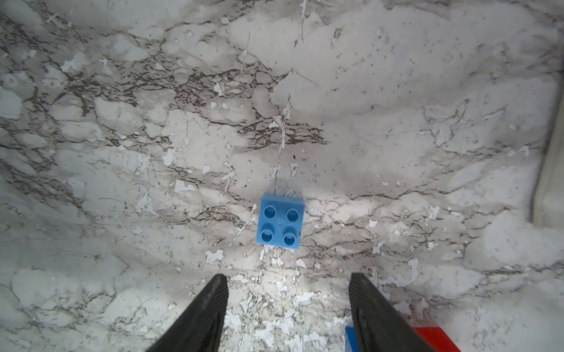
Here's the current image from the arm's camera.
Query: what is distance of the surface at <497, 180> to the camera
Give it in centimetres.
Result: It's roughly 15.3 centimetres from the lens.
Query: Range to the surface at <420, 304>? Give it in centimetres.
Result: Depth: 16.4 centimetres.
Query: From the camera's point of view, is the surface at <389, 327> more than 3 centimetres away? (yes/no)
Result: Yes.
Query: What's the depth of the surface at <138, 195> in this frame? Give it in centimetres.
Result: About 16.3 centimetres from the camera.
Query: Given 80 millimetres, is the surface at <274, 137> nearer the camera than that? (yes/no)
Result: No.
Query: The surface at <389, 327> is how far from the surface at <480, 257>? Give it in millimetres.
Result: About 156 millimetres, straight-line.
